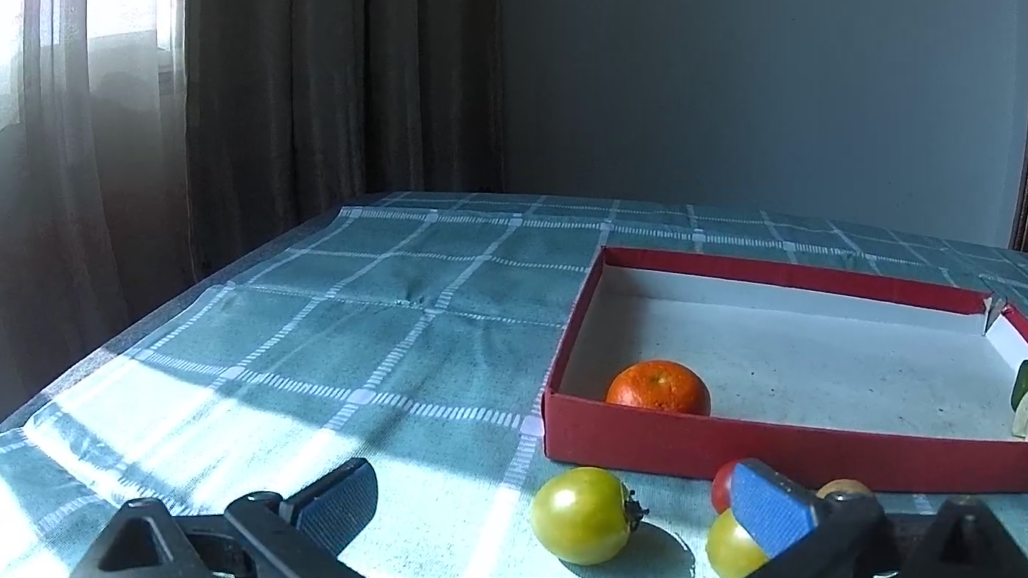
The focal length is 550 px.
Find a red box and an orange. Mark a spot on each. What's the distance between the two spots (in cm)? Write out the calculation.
Red box: pixel (828, 451), depth ≈ 19.4 cm
Orange: pixel (658, 387), depth ≈ 22.0 cm
Gap across the image ≈ 7.0 cm
Depth gap = 22.0 - 19.4 = 2.6 cm
Total distance = √(gap across the image² + depth gap²) = √(7.0² + 2.6²) = 7.5 cm
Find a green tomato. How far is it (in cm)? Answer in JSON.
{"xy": [584, 513], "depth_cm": 16.7}
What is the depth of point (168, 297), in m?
0.658
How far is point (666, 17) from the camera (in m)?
1.064
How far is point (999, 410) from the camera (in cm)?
25.2
